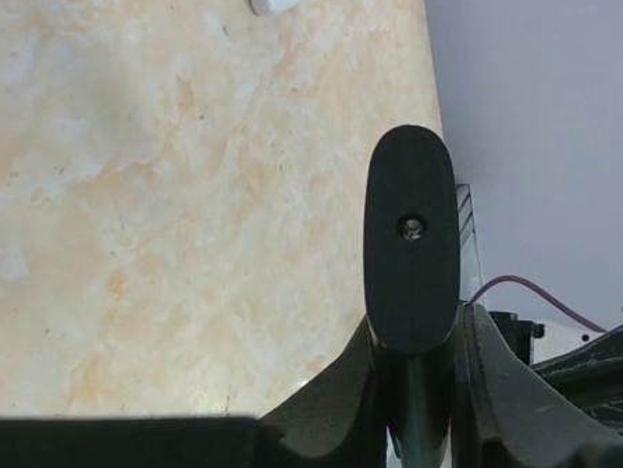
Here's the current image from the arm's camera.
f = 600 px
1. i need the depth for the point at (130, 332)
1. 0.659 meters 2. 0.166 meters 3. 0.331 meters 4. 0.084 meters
3
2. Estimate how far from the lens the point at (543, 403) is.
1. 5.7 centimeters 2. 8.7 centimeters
2
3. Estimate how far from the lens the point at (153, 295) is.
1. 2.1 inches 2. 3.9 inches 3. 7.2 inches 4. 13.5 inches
4
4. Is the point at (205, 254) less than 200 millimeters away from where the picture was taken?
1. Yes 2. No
2
